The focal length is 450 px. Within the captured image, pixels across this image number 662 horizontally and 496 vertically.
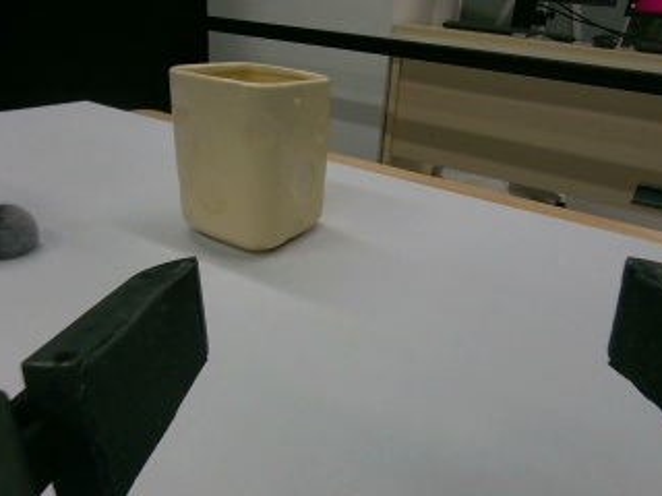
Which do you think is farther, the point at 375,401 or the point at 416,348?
the point at 416,348

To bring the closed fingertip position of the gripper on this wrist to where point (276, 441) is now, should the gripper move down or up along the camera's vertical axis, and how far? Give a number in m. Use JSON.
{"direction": "down", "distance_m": 0.068}

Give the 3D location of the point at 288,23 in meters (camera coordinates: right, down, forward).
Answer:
(-0.136, -0.738, 1.486)

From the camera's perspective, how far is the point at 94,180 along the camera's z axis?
40.2 centimetres

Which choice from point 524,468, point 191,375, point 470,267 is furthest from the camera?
point 470,267

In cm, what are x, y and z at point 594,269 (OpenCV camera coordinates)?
(19.1, 1.6, 31.0)

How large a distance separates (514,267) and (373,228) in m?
0.11

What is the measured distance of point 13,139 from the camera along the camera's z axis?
0.49 m

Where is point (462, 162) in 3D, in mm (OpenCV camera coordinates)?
(439, -286, 1467)

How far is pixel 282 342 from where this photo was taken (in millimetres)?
226

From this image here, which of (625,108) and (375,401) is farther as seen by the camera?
(625,108)

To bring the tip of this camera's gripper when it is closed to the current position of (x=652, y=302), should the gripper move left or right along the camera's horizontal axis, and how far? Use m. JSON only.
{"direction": "right", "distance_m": 0.039}

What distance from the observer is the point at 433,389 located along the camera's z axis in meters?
0.20

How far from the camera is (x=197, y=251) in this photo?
0.30m

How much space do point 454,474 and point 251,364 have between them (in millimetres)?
100

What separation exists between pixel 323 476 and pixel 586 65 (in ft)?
3.50

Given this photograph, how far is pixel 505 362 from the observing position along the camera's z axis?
0.22 meters

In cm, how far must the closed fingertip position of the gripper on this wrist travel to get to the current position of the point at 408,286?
17.1

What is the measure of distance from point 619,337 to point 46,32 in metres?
1.74

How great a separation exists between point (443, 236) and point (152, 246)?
0.685ft

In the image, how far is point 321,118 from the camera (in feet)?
0.98

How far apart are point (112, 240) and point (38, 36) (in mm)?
1445

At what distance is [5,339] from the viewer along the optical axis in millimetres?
218

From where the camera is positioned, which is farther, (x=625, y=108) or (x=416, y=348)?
(x=625, y=108)

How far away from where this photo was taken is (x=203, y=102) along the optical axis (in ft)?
0.87

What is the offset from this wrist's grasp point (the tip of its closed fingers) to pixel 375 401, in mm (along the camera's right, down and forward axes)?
(1, 60, 82)

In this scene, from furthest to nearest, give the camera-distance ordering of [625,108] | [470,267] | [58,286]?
[625,108]
[470,267]
[58,286]
